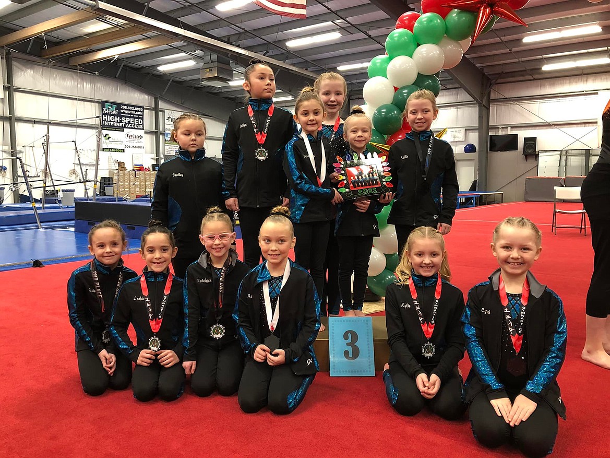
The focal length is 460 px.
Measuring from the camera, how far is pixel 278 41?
1275cm

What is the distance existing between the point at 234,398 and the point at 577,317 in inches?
91.3

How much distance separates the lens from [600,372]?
7.14ft

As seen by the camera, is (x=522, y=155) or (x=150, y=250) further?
(x=522, y=155)

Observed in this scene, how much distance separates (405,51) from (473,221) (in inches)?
250

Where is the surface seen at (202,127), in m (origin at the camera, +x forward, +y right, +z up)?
(2.44, -0.55, 0.54)

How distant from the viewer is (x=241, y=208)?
256 centimetres

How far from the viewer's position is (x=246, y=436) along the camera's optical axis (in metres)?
1.63

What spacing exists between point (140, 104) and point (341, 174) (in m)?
15.3

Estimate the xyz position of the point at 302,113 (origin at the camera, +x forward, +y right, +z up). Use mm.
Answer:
(2398, -11, 610)

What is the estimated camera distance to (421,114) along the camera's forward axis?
2.47m

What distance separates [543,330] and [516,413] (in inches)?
12.8

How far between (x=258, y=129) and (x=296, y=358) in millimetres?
1290

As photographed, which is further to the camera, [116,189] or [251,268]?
[116,189]

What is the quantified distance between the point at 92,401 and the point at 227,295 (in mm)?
708

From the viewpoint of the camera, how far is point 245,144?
256 centimetres

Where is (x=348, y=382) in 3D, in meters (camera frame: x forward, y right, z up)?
(2.14, 0.20, -0.72)

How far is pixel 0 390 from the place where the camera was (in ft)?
6.62

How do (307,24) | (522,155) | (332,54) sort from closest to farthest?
(307,24) < (332,54) < (522,155)

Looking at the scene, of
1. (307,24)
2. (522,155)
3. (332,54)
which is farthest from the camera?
(522,155)

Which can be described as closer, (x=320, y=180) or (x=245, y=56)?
(x=320, y=180)

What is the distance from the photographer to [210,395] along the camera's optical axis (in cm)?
198

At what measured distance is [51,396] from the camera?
6.45ft
